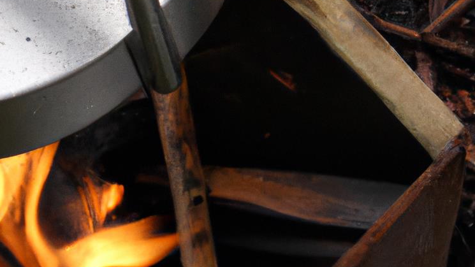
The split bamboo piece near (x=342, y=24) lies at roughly 0.481 meters from the camera.
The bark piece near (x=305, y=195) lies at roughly 0.508 meters from the camera.
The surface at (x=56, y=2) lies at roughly 0.446 meters from the camera.
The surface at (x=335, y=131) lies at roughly 0.496 meters from the camera.
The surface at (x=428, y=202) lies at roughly 0.435 meters from the camera.
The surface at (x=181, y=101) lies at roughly 0.497 meters from the camera.
